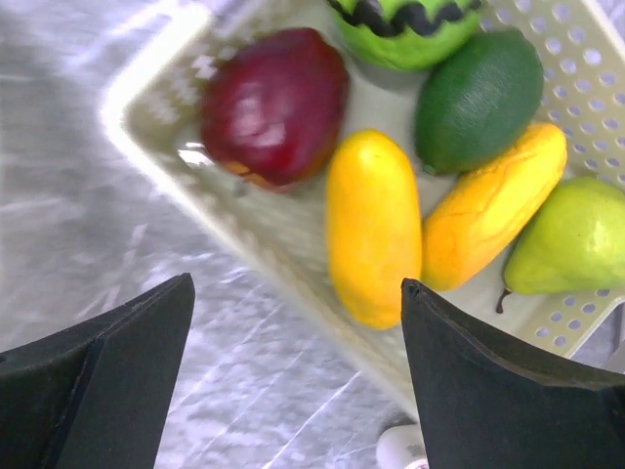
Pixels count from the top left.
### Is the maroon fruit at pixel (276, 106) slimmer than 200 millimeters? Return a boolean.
true

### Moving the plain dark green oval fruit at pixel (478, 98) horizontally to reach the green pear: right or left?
right

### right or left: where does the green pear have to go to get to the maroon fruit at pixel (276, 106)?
left

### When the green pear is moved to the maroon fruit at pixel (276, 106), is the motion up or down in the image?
up

